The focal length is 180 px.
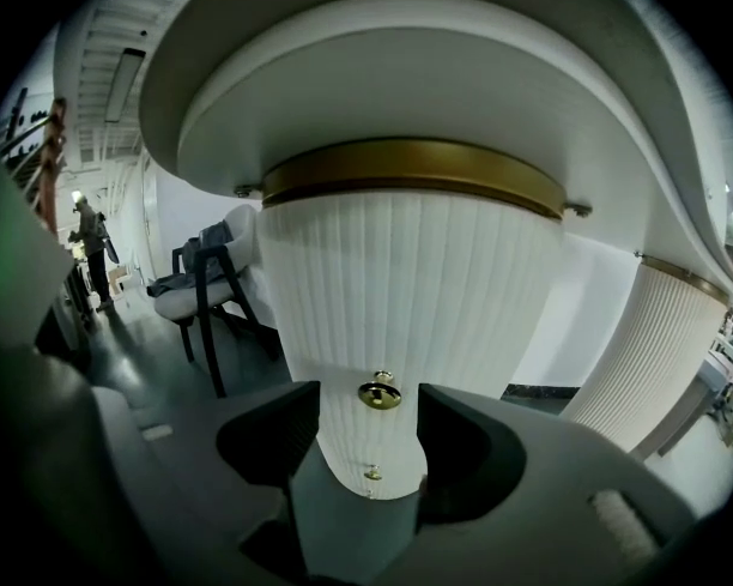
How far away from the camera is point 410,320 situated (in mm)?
95

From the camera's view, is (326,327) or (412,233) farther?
(326,327)

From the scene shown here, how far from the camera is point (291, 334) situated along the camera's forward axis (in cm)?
12.0

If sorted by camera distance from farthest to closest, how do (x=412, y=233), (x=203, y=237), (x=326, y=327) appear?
1. (x=203, y=237)
2. (x=326, y=327)
3. (x=412, y=233)

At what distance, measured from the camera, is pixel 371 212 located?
3.07 inches

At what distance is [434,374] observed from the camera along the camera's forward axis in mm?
104

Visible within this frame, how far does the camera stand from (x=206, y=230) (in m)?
0.73

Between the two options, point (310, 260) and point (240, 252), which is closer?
point (310, 260)

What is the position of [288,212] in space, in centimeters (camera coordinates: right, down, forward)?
(-4.5, -4.6, 9.4)

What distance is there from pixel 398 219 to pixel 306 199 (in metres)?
0.05

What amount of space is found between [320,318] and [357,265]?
0.132 ft

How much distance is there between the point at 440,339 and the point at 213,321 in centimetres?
155.5

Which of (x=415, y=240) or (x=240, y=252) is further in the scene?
(x=240, y=252)

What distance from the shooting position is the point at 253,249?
2.364 feet

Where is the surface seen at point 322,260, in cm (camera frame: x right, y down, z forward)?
(-2.3, -1.7, 9.4)

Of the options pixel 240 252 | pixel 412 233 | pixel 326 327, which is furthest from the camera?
pixel 240 252

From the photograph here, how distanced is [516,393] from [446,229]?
3.166 ft

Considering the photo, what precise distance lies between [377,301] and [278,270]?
0.07m

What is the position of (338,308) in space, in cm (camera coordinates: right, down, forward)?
(-1.6, 0.9, 10.0)

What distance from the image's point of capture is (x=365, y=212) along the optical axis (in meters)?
0.08

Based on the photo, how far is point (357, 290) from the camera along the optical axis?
0.310 ft

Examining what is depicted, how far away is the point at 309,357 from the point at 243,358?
3.217 ft

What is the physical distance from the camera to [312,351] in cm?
11.7
